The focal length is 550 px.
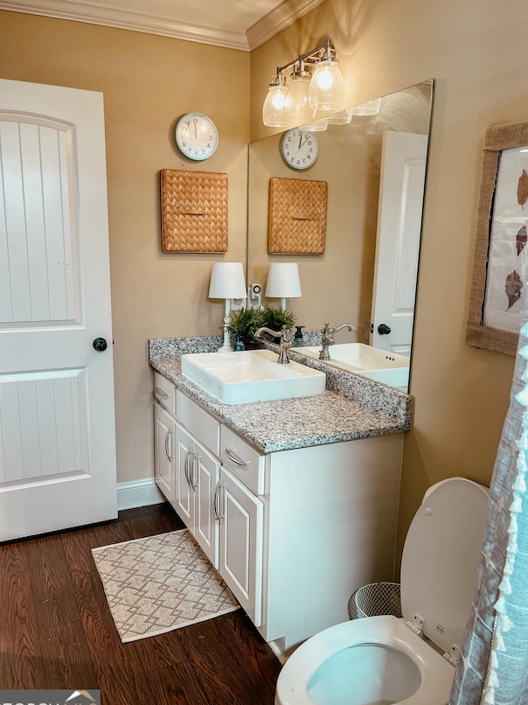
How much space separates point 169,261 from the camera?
2896 mm

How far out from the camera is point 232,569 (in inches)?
81.8

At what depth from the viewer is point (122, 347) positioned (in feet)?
9.45

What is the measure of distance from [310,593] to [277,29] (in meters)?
2.45

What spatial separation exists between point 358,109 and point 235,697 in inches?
83.1

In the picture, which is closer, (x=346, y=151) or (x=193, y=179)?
(x=346, y=151)

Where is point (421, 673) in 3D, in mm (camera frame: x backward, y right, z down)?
(-1411, 404, 822)

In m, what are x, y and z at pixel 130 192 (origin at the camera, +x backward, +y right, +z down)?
(-2.76, -0.66, -0.79)

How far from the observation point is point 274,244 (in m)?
2.80

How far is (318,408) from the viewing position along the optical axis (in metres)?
2.11

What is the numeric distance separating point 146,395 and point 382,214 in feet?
5.35

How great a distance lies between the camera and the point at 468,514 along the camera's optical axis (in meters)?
1.46

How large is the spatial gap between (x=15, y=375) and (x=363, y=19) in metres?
2.10

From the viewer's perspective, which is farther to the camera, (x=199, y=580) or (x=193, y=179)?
(x=193, y=179)

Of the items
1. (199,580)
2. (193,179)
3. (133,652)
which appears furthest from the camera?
(193,179)

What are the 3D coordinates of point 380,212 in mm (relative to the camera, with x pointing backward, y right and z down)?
(-2012, 425, -511)

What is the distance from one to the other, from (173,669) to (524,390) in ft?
5.30

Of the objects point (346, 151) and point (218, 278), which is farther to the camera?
point (218, 278)

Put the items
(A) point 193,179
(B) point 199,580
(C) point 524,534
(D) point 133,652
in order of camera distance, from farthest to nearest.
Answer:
(A) point 193,179 → (B) point 199,580 → (D) point 133,652 → (C) point 524,534

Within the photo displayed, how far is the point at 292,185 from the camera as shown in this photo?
2.61m

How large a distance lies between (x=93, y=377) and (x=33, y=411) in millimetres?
317

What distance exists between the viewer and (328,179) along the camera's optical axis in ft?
7.69

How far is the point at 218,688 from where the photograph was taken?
183cm
